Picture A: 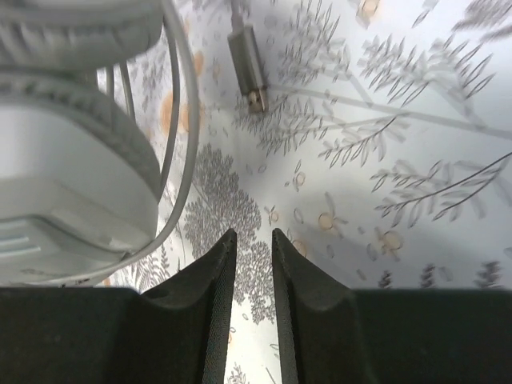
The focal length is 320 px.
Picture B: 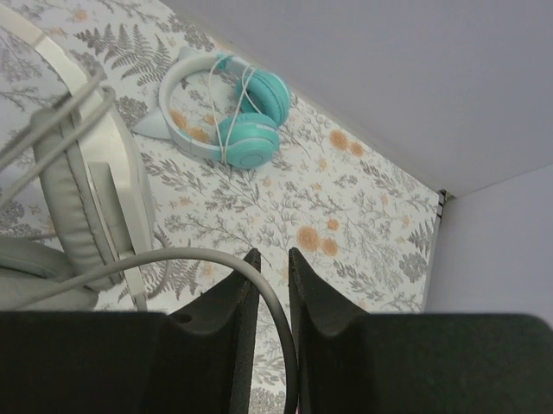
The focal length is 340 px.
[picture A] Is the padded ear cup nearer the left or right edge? left
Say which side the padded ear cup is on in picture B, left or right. left
